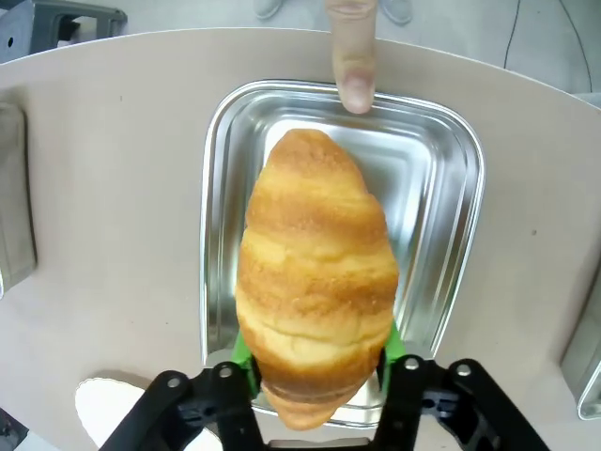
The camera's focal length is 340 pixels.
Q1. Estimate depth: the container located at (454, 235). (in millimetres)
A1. 153 mm, roughly.

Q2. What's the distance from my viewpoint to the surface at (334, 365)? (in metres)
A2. Close to 0.103 m.

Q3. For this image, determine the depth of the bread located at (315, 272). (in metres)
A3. Maybe 0.100 m.

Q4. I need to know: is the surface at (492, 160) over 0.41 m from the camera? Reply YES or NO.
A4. NO

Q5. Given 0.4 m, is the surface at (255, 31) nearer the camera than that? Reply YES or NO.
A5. YES

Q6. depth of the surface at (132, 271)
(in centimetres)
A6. It's roughly 24.4 cm from the lens.

